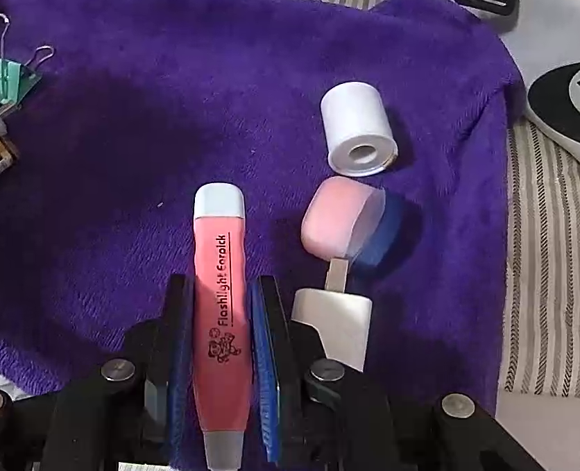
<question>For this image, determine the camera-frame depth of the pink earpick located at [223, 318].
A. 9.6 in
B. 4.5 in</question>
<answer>B</answer>
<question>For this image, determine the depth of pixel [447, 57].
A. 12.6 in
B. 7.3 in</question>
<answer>B</answer>
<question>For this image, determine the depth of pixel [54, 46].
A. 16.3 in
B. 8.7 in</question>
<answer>B</answer>
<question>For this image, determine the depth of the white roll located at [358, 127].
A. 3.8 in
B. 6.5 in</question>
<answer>B</answer>
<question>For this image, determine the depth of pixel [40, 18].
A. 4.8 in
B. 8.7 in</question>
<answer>B</answer>
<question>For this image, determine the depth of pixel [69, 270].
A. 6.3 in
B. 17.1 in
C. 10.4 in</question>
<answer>A</answer>
